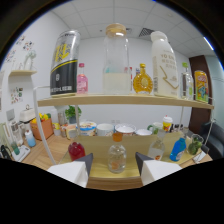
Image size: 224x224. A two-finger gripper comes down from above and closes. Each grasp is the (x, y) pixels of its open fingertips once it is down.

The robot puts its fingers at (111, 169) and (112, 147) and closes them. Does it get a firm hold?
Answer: Yes

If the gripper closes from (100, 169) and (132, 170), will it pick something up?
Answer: No

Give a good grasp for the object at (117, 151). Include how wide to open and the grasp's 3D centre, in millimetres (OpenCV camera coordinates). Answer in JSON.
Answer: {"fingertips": [[102, 156], [130, 157]], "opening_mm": 57, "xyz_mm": [10, 92, 163]}

